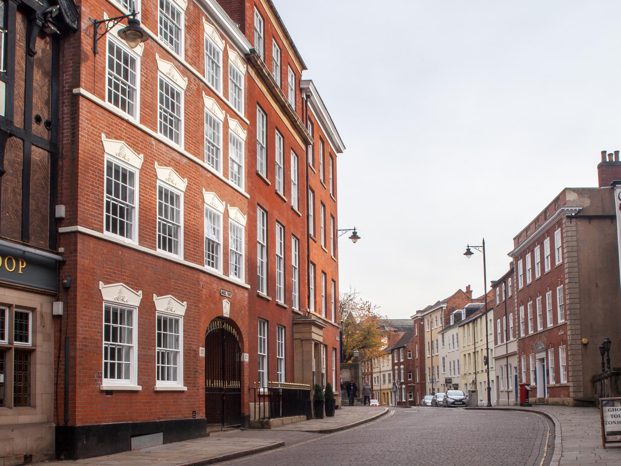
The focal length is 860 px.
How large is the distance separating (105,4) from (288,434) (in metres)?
12.1

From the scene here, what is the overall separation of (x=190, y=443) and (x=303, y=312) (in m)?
15.5

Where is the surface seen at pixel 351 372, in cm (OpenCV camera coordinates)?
(325, 1109, 6894)

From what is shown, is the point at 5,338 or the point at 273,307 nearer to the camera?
the point at 5,338

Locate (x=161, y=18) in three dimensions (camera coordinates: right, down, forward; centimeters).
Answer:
(-370, -534, 2102)

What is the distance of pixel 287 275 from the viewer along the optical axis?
32627mm

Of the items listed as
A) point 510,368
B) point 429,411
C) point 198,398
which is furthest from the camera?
point 510,368

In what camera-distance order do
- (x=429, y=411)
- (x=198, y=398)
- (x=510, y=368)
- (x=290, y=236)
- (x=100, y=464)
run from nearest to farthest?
1. (x=100, y=464)
2. (x=198, y=398)
3. (x=290, y=236)
4. (x=429, y=411)
5. (x=510, y=368)

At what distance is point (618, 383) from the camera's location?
3438 cm

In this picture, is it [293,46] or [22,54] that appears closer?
[22,54]

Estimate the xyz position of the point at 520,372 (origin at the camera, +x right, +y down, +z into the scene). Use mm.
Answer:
(13917, 9269, 57645)

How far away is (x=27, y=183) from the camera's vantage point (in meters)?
16.0

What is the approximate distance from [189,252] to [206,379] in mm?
3824

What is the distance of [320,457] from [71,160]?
7629 mm

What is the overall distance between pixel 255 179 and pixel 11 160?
13496mm

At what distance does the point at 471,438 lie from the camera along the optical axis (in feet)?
67.8

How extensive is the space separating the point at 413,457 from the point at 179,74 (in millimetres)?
11180

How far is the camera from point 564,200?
45.1 meters

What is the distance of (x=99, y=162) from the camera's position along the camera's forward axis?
17.6 meters

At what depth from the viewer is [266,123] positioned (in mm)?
30643

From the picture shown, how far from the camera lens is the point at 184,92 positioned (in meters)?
22.0

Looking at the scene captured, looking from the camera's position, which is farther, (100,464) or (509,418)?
(509,418)

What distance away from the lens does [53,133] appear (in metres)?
17.0
